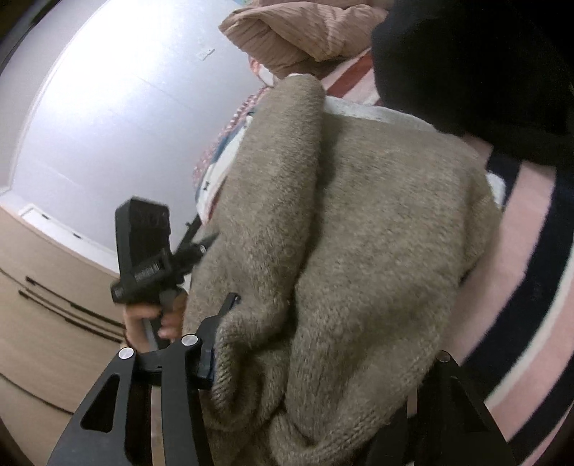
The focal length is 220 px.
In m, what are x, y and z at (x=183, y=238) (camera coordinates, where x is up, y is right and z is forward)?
(0.057, -1.022, 2.099)

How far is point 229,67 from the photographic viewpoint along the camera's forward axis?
1569 millimetres

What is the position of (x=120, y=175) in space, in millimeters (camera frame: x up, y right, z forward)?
(636, -1511, 1563)

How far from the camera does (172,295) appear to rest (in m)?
0.214

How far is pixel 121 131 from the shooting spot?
1401 mm

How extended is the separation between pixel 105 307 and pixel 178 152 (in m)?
1.539

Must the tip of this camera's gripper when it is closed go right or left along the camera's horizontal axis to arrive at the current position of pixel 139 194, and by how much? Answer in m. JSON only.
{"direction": "left", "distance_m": 1.356}

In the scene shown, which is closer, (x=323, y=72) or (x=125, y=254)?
(x=125, y=254)

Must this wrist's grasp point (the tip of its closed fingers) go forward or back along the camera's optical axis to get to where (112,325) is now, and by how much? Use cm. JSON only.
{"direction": "forward", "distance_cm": 52.7}

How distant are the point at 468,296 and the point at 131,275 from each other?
292 mm

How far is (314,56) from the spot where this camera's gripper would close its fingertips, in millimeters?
534

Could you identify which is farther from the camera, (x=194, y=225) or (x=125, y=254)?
(x=194, y=225)

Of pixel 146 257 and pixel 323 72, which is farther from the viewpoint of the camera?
pixel 323 72

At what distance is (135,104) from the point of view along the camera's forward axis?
1.360 metres

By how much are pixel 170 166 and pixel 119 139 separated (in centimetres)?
60.1

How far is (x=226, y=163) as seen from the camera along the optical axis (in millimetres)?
594

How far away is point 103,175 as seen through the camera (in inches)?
58.43

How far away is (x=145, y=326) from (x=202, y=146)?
1.986m

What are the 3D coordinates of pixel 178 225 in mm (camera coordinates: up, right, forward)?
(185, -1052, 2028)

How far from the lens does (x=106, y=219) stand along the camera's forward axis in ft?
5.388

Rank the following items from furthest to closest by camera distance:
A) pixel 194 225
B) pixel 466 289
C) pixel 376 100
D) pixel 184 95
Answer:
pixel 194 225, pixel 184 95, pixel 376 100, pixel 466 289

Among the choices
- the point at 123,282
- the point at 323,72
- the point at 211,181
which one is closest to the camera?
the point at 123,282

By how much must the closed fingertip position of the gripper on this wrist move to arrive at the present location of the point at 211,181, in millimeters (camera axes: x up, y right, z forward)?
(227, -221, 505)

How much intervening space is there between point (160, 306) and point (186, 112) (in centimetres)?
204.0

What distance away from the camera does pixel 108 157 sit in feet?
4.721

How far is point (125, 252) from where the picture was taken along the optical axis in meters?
0.196

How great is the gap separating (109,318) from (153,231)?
0.799 m
